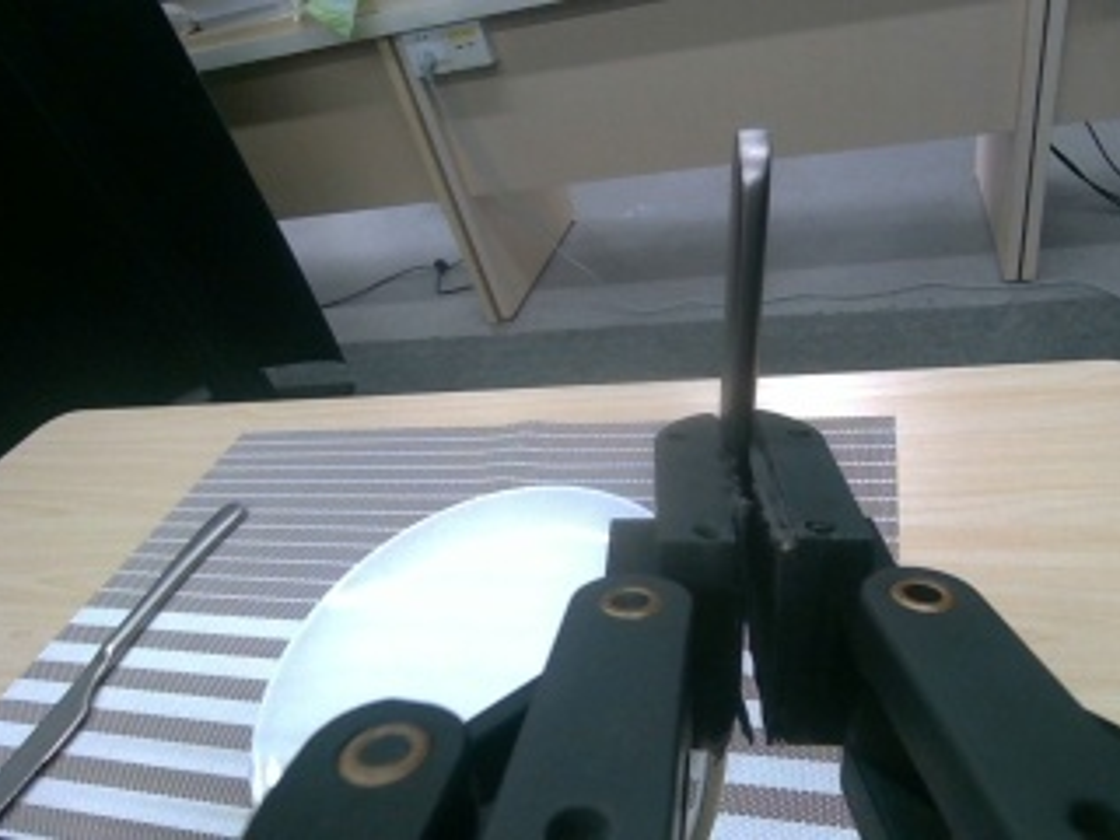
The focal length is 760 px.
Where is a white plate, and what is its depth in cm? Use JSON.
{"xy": [432, 628], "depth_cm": 35.9}
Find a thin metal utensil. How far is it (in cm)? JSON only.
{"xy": [64, 715], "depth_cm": 36.5}
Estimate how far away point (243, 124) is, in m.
1.638
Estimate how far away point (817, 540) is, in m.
0.075
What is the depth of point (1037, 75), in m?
1.332
